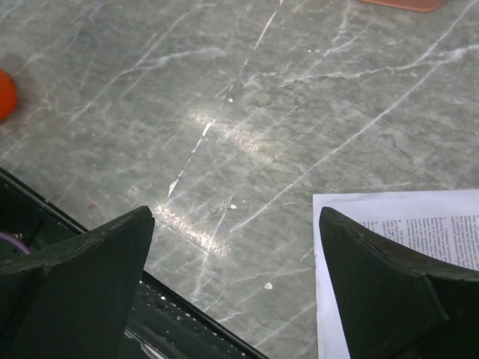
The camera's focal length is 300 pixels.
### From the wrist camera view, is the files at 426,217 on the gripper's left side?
No

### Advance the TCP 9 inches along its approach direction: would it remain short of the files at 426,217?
No

